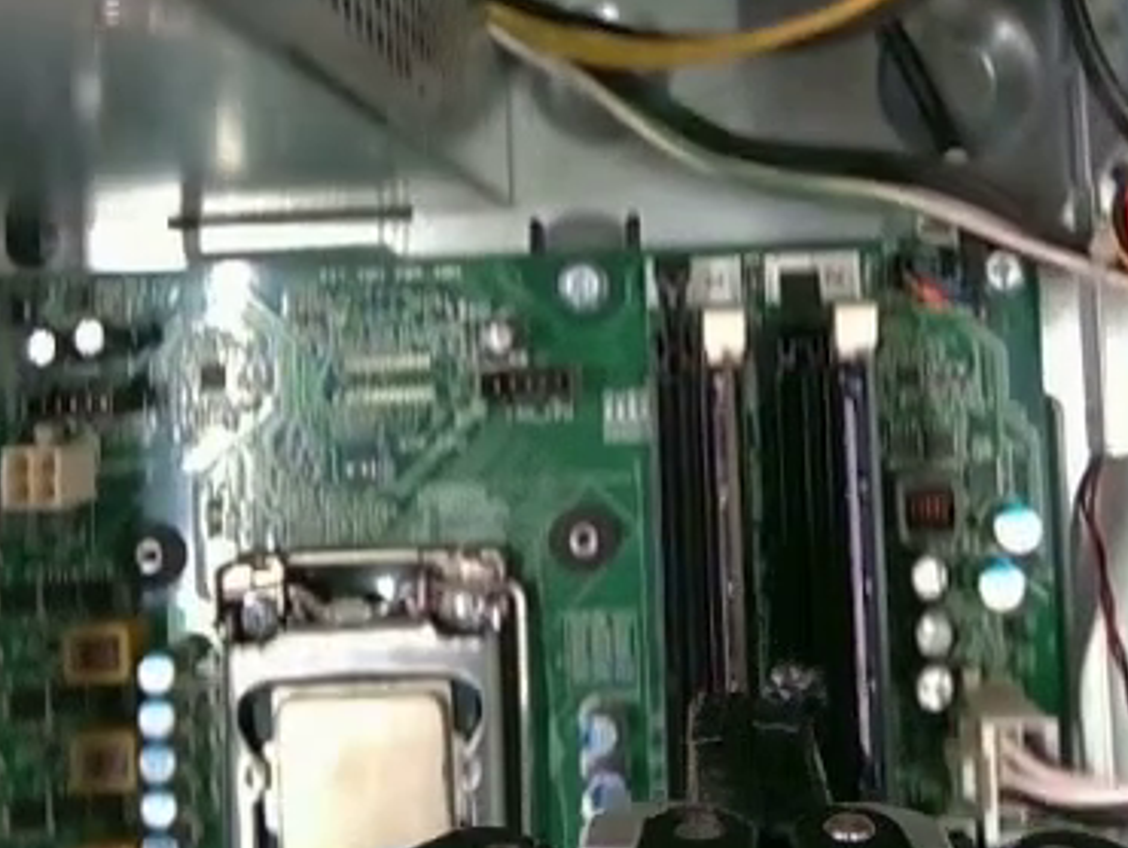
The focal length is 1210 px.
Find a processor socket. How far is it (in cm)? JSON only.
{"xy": [379, 672], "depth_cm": 20.3}
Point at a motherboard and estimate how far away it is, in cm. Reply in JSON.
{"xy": [141, 602], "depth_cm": 20.8}
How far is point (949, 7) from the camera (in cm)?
22.4
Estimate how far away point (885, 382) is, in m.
0.21
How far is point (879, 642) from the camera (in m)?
0.19
